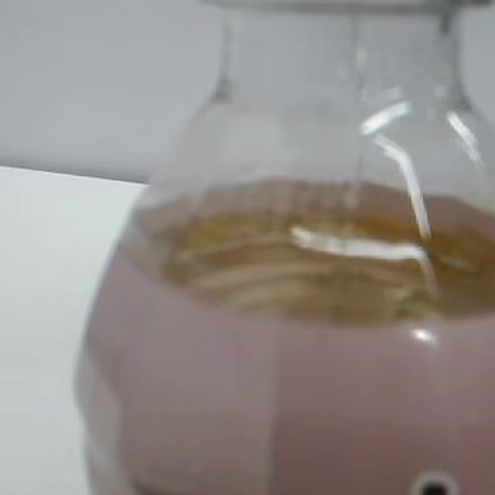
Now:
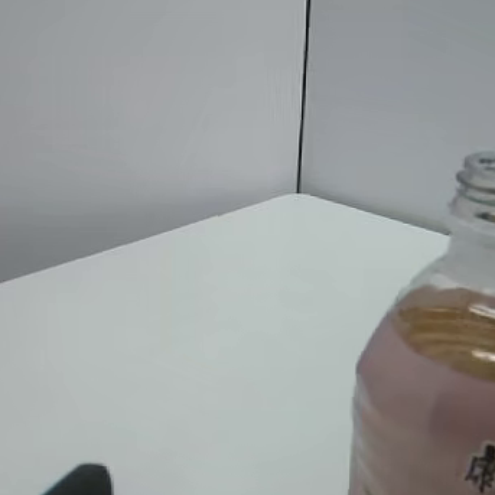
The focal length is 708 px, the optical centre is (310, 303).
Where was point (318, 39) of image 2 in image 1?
out of view
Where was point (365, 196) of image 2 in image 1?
[46, 155]
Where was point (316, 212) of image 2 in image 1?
out of view
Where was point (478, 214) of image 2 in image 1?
moved
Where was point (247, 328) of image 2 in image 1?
out of view
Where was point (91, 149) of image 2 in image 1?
out of view
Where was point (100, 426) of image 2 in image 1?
out of view
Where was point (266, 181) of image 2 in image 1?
out of view
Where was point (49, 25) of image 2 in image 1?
out of view
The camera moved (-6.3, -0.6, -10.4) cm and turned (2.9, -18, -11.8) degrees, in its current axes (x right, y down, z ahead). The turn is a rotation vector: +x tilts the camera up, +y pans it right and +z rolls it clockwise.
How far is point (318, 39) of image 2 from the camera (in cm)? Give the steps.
Match in image 1: out of view, so can't triangulate
Estimated depth ≈ 79.6 cm
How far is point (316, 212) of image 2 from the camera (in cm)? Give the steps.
Match in image 1: out of view, so can't triangulate
Estimated depth ≈ 79.3 cm
